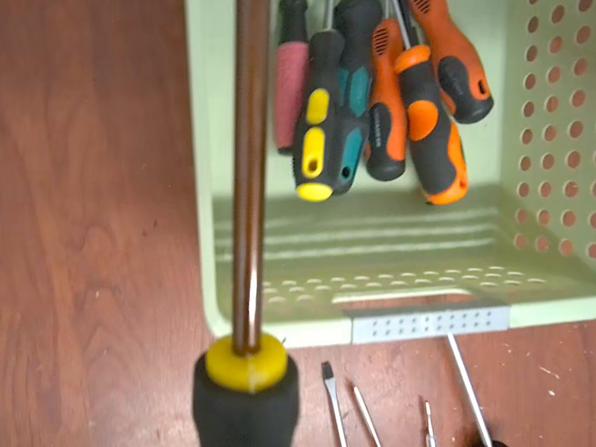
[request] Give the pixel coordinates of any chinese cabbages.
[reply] not in frame
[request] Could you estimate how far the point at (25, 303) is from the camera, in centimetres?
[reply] 23.7 cm
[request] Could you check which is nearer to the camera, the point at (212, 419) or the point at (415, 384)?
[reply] the point at (212, 419)
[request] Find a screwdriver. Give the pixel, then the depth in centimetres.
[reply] (241, 432), 7.6 cm
